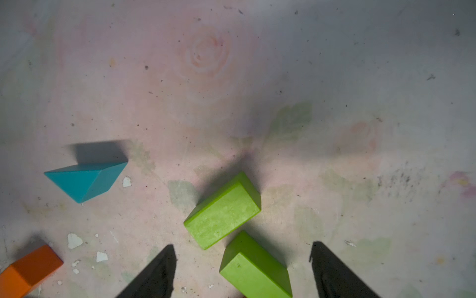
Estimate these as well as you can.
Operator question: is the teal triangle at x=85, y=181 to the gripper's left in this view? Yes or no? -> Yes.
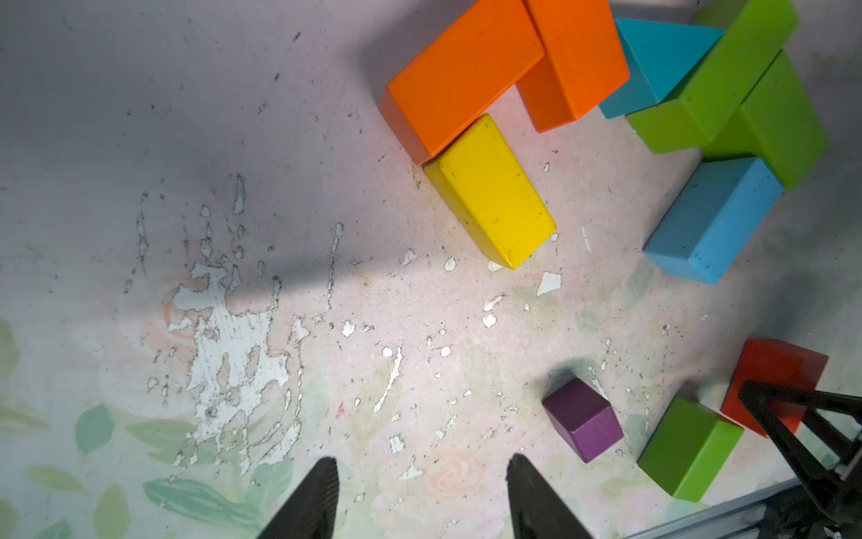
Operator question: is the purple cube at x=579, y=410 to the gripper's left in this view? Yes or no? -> No.
